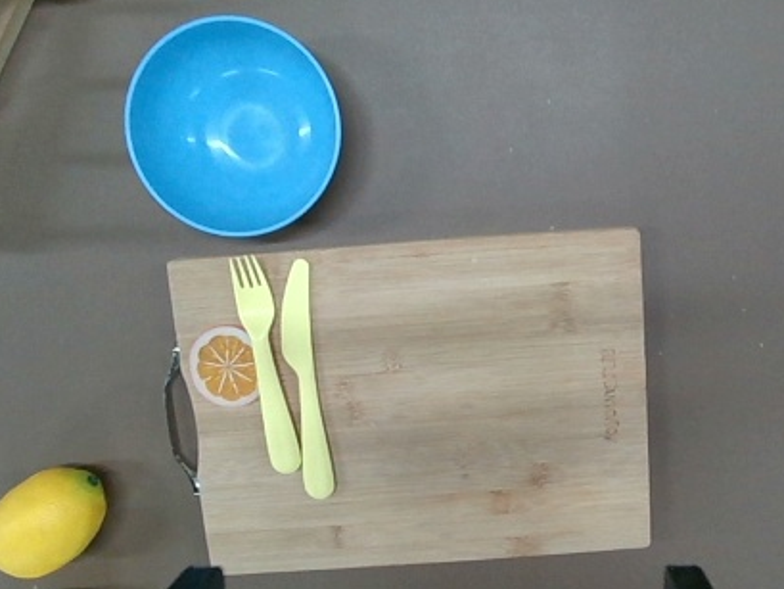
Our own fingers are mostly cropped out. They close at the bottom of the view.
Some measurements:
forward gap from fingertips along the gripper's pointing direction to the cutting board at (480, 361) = 36.3 cm
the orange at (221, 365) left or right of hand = left
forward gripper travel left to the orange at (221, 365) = 35.9 cm
